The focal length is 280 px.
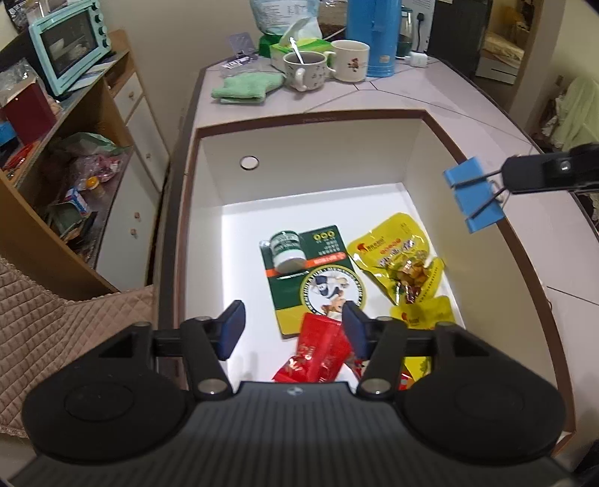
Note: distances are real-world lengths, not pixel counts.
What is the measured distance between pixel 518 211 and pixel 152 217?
123.2 centimetres

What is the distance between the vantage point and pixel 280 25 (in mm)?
542

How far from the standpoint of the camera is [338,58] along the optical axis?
479 mm

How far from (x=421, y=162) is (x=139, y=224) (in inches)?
39.67

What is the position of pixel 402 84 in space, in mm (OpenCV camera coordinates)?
(246, -351, 533)

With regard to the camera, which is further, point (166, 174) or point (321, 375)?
point (166, 174)

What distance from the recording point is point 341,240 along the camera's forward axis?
0.300m

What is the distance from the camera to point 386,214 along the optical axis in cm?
32.0

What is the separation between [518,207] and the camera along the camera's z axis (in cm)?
33.0

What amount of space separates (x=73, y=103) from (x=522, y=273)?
3.239ft

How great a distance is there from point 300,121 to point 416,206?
17.5 cm

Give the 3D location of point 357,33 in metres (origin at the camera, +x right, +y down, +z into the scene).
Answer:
(0.138, -0.452, 0.480)

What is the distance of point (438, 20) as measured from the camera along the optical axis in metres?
0.669

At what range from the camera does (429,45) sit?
0.760 metres

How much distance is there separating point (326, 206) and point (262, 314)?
0.489ft

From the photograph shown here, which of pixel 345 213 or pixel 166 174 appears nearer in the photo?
pixel 345 213

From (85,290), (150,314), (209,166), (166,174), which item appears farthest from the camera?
(166,174)

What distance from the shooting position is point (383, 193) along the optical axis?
1.111 ft

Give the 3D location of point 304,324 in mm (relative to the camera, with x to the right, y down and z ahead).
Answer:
(9, 75, 235)

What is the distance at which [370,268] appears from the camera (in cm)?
27.8

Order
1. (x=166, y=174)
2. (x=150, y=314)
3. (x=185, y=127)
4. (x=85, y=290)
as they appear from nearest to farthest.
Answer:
(x=185, y=127) < (x=150, y=314) < (x=85, y=290) < (x=166, y=174)

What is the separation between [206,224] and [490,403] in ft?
0.801

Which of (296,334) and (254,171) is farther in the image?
(254,171)
